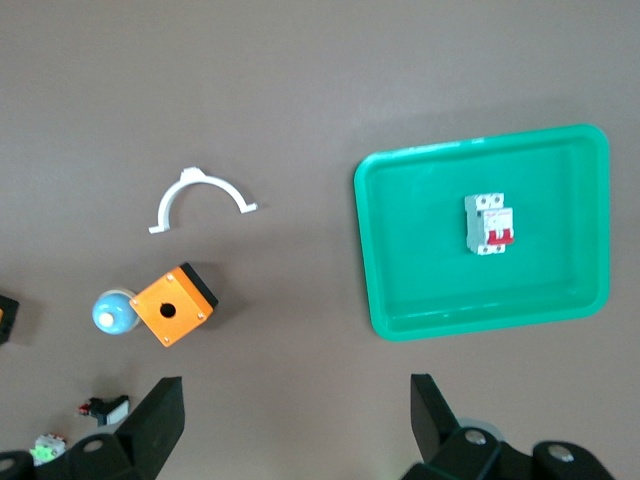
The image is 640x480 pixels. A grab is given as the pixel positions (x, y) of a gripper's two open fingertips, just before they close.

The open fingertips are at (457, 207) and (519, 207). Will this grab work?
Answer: Yes

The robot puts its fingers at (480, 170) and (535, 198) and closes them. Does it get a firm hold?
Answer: No

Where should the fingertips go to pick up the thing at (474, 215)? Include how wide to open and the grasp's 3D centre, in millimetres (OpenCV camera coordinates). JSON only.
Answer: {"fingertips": [[460, 231], [519, 219]], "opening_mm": 77, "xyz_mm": [218, -21, 502]}

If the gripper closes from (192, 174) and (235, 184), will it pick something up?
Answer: No

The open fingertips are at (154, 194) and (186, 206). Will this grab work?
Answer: Yes

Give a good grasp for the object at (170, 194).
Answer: [[190, 161], [197, 189]]

